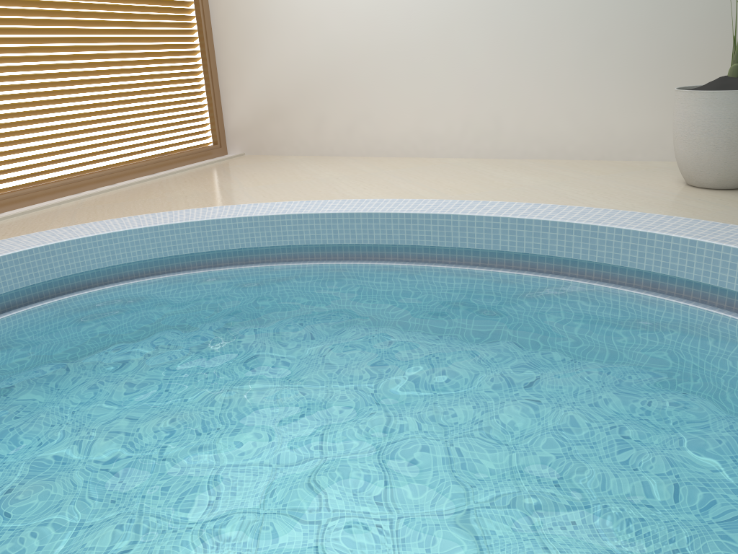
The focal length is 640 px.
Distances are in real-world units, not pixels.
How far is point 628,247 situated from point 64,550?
2.77 meters

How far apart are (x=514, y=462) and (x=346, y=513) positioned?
56 cm

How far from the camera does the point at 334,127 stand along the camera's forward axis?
21.4 feet

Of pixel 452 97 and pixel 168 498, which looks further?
pixel 452 97

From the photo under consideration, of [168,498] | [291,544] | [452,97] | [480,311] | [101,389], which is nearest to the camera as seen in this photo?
[291,544]

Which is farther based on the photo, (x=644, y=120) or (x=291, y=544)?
(x=644, y=120)

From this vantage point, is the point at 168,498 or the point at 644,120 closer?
the point at 168,498

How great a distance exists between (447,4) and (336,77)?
130 cm

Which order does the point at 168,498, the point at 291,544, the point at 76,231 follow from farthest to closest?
1. the point at 76,231
2. the point at 168,498
3. the point at 291,544

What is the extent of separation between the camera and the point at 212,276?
393 centimetres

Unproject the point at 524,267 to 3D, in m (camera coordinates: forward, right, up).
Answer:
(3.74, 0.91, 0.05)

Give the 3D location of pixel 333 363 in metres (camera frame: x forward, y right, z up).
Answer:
(2.73, -0.15, -0.37)

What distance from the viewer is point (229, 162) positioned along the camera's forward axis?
6617 millimetres

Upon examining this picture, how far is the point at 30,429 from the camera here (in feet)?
7.74

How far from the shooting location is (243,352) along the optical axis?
9.46ft

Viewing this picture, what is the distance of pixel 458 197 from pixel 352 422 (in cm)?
254

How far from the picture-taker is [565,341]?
9.21 feet

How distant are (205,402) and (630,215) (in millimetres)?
2414

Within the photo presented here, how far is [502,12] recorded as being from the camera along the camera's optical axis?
18.0 ft

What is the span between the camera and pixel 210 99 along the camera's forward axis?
690 cm

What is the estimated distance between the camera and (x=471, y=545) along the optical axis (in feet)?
5.53

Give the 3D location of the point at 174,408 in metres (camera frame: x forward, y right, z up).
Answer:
(2.44, -0.75, -0.50)

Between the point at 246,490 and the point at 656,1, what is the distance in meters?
4.89
